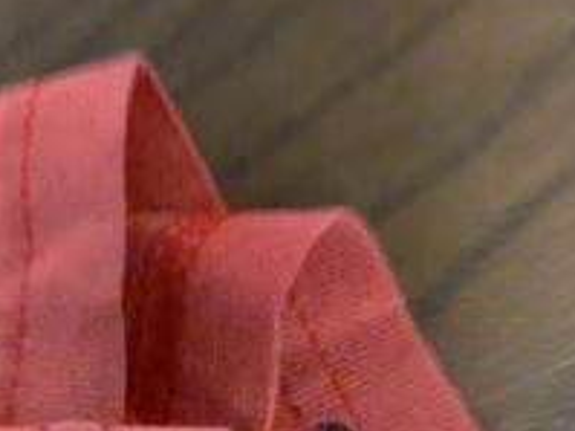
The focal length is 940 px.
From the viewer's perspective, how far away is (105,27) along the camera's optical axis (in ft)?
0.406

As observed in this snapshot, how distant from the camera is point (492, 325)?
0.406 ft

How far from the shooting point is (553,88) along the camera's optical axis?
12.6cm

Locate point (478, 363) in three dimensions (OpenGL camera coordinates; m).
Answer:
(0.022, -0.018, -0.124)

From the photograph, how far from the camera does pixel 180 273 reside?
108 mm

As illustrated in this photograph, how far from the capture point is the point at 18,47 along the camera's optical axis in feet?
0.404

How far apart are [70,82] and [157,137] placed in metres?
0.013

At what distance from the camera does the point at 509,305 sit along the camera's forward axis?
0.407 ft

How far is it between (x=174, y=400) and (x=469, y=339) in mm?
38

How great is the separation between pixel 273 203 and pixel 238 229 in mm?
16

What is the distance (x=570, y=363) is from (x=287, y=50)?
51mm

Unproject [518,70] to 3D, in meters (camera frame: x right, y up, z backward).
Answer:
(0.028, 0.018, -0.126)

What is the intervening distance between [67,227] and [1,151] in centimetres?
1.4

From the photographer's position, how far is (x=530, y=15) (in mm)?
127

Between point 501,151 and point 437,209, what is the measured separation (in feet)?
0.035

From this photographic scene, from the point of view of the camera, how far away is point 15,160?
0.363ft

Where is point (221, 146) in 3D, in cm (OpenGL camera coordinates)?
(-0.9, 0.9, -12.4)

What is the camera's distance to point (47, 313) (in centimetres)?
10.6
